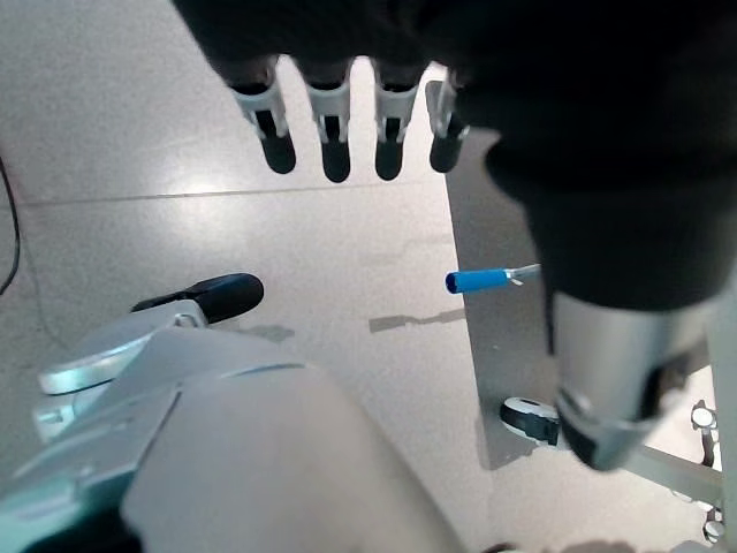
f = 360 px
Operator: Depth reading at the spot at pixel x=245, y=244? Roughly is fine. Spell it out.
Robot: sixty-two centimetres
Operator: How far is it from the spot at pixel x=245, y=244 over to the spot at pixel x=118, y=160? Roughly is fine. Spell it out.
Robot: twenty-two centimetres
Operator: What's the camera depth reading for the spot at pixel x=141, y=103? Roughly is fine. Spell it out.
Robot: fifty-six centimetres
